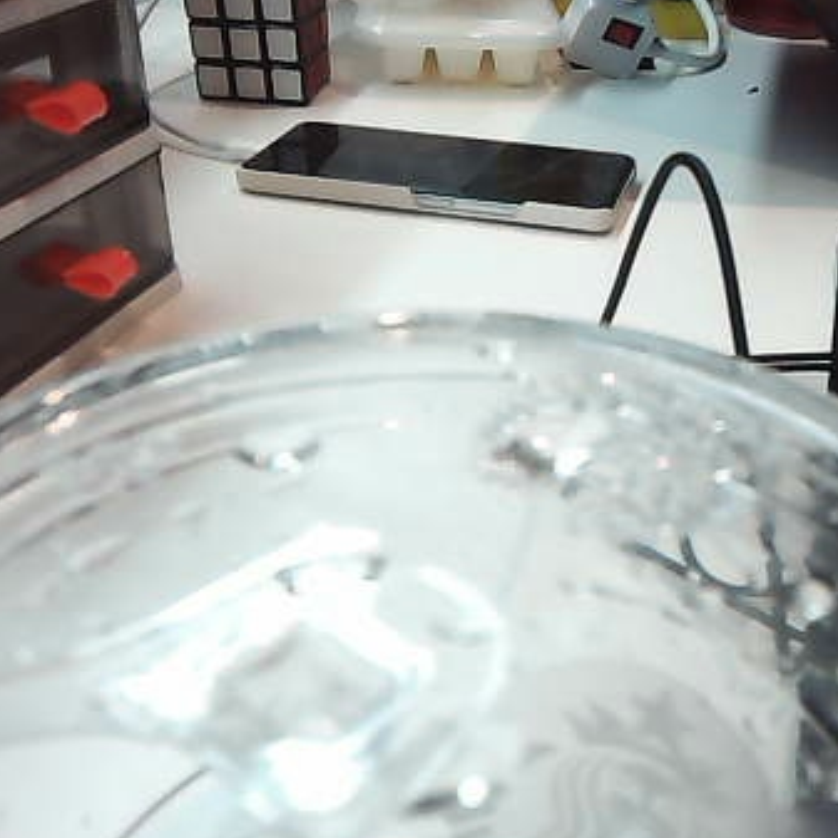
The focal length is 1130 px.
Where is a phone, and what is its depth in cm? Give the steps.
Location: (364, 165)
Edge pixels: (259, 152), (625, 195)
Apparent span = sqrt((625 - 259)**2 + (195 - 152)**2) = 369 px
Real span ~ 16.2 cm
Distance from the camera = focal length * real span / apparent span = 1130 * 16.2 / 369 = 49.6 cm
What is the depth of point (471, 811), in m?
0.22
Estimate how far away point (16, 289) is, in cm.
32.0
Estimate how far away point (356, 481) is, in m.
0.31
